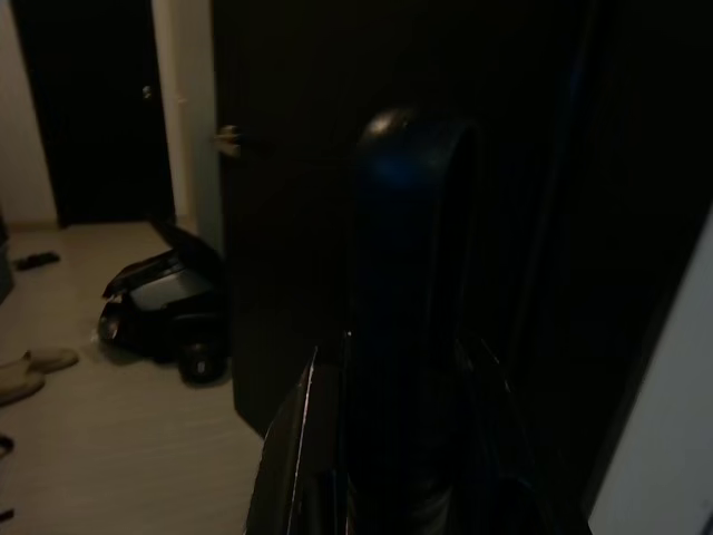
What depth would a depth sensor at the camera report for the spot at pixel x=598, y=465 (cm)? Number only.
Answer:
48.9
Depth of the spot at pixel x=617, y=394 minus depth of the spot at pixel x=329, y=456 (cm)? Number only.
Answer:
42.1
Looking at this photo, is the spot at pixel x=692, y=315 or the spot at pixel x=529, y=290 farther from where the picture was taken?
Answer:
spot at pixel x=529, y=290
